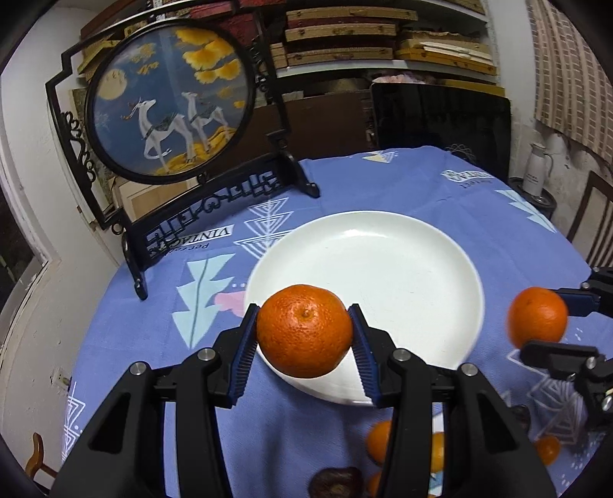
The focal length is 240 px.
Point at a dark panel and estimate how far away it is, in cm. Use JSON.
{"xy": [441, 123], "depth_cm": 91.5}
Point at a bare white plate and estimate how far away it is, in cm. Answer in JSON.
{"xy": [391, 276], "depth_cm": 26.7}
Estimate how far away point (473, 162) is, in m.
1.007
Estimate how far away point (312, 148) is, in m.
1.084
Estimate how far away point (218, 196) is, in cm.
41.4
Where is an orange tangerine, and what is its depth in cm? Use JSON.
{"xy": [305, 330], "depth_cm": 9.1}
